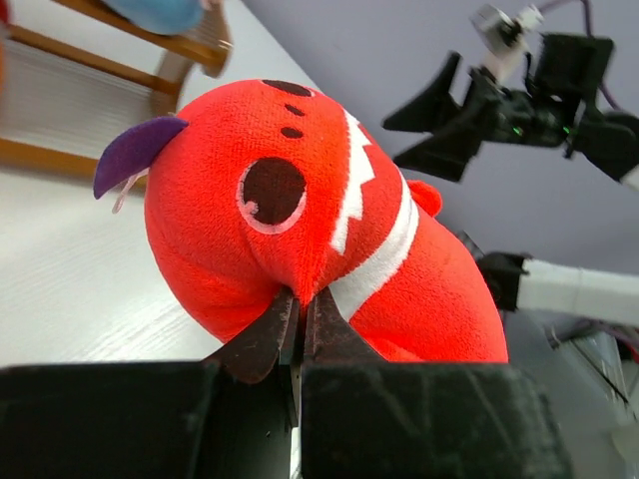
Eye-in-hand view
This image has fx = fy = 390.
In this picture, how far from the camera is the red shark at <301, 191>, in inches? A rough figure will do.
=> 5 in.
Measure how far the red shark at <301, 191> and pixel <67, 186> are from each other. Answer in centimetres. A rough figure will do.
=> I'd say 33 cm.
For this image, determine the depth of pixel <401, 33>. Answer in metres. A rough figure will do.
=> I'd estimate 0.77 m.
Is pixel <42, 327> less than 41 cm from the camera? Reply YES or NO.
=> YES
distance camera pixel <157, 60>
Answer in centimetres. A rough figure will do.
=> It's about 54 cm away.
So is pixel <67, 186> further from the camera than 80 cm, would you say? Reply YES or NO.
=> NO
